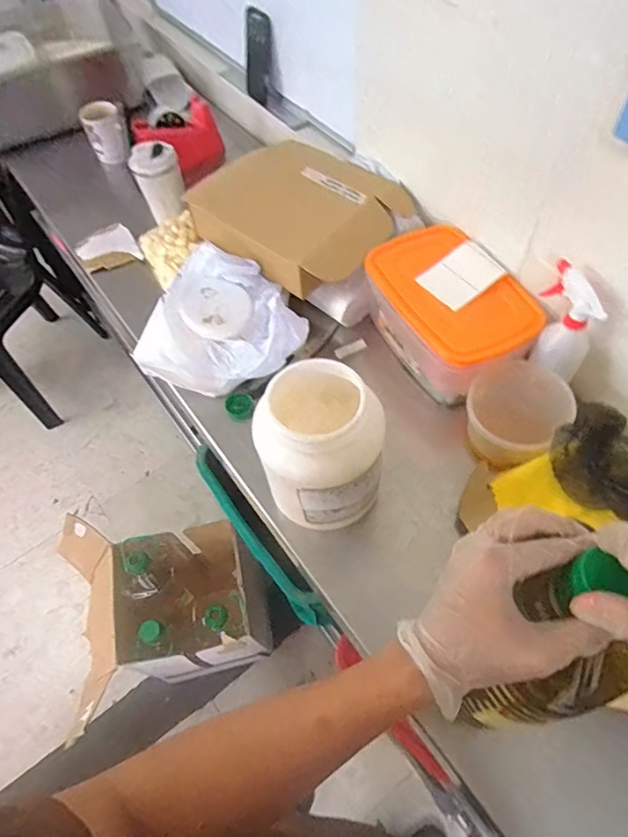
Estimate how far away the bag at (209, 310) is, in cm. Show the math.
Opposite edges: (256, 263), (171, 385)
Physical size ≈ 24.0 cm
Size in pixels = √((256 − 171)² + (385 − 263)²) = 149 px
Focal length ≈ 500 px
Distance = focal length × physical size / size in pixels = 500 × 24.0 / 149 = 80.5 cm
